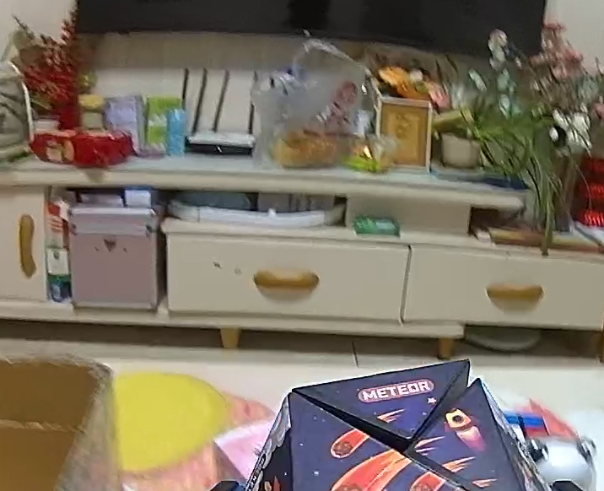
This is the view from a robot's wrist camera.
### is the surface at 358,347 further away than 0.8 m from cam
Answer yes or no.
yes

### Say the depth of the surface at 333,119. In m, please. Answer in a sentence.
The camera is 1.24 m from the surface at 333,119.

### Is the surface at 473,235 less than 0.8 m out from the lens? Answer yes or no.
no

### how far the surface at 133,280 from the surface at 534,227
In m, please. Tell me briefly.
Estimated: 0.87 m.

### Estimate the distance from the camera to the surface at 452,341. In m, please. Answer in a sentence.
The camera is 1.32 m from the surface at 452,341.

### More than 0.8 m between the camera and the surface at 534,227? Answer yes or no.
yes

### Is the surface at 294,282 in excess of 0.6 m from the lens? Answer yes or no.
yes

### Say whether the surface at 133,280 is located less than 2 m from the camera that shot this. Answer yes or no.
yes

